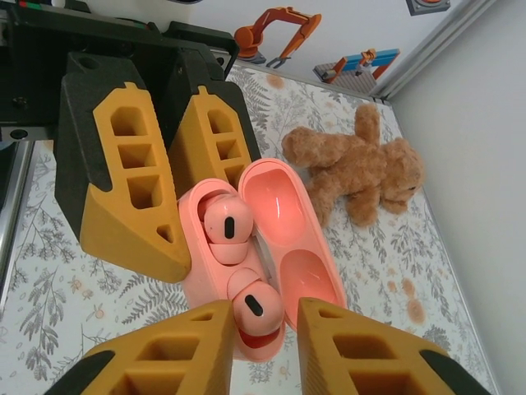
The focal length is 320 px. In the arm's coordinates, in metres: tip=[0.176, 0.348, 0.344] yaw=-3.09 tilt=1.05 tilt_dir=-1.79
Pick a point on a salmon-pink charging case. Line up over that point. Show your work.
Salmon-pink charging case: pixel (289, 258)
Going straight down, the gripper lands at: (265, 315)
Error right in the picture ≈ 0.009 m
Error up in the picture ≈ 0.019 m
Picture right, in the arm's axes = (cos(yaw), sin(yaw)) = (cos(-3.09), sin(-3.09)) = (-0.999, -0.052)
Picture up, in the arm's axes = (-sin(yaw), cos(yaw)) = (0.052, -0.999)
Move = error right × picture right + error up × picture up = 0.009 × (-0.999, -0.052) + 0.019 × (0.052, -0.999) = (-0.008, -0.019) m
New position = tip + move = (0.176, 0.348) + (-0.008, -0.019) = (0.168, 0.329) m
Length of the move = √((-0.008)² + (-0.019)²) = 0.021 m
Lined up before moving (within 0.02 m)? 0.021 ≥ 0.02, so no
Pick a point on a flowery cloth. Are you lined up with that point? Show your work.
Flowery cloth: pixel (71, 300)
Going straight down, the gripper lands at: (265, 315)
Error right in the picture ≈ -0.082 m
Error up in the picture ≈ 0.062 m
Picture right, in the arm's axes = (cos(yaw), sin(yaw)) = (cos(-3.09), sin(-3.09)) = (-0.999, -0.052)
Picture up, in the arm's axes = (-sin(yaw), cos(yaw)) = (0.052, -0.999)
Move = error right × picture right + error up × picture up = -0.082 × (-0.999, -0.052) + 0.062 × (0.052, -0.999) = (0.085, -0.058) m
New position = tip + move = (0.176, 0.348) + (0.085, -0.058) = (0.261, 0.290) m
Length of the move = √(0.085² + (-0.058)²) = 0.103 m
Lined up (within 0.02 m)? 0.103 ≥ 0.02, so no
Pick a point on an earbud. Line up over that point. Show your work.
Earbud: pixel (258, 304)
Going straight down, the gripper lands at: (265, 315)
Error right in the picture ≈ -0.003 m
Error up in the picture ≈ 0.003 m
Picture right, in the arm's axes = (cos(yaw), sin(yaw)) = (cos(-3.09), sin(-3.09)) = (-0.999, -0.052)
Picture up, in the arm's axes = (-sin(yaw), cos(yaw)) = (0.052, -0.999)
Move = error right × picture right + error up × picture up = -0.003 × (-0.999, -0.052) + 0.003 × (0.052, -0.999) = (0.003, -0.003) m
New position = tip + move = (0.176, 0.348) + (0.003, -0.003) = (0.179, 0.345) m
Length of the move = √(0.003² + (-0.003)²) = 0.004 m
Lined up before moving (within 0.02 m)? 0.004 < 0.02, so yes
